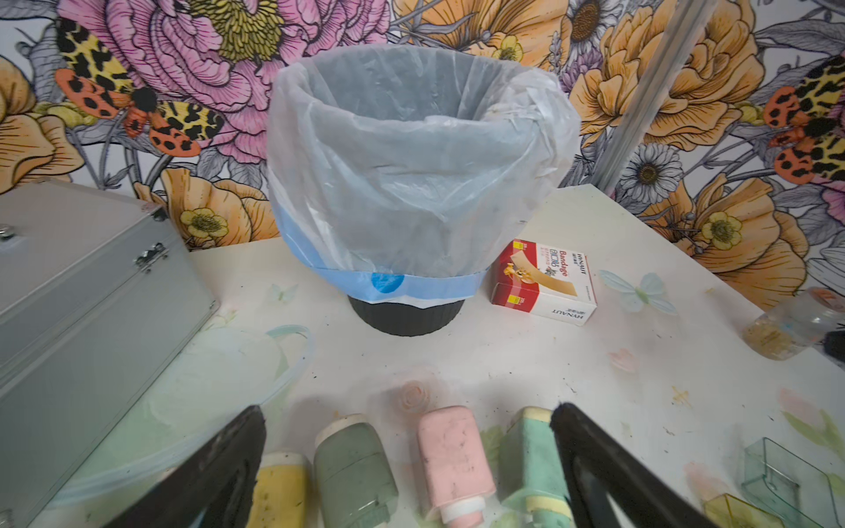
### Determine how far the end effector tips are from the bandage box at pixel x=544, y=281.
37.9 cm.

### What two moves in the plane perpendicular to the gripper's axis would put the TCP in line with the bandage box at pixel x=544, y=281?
Right: 18.7 cm / down: 13.4 cm.

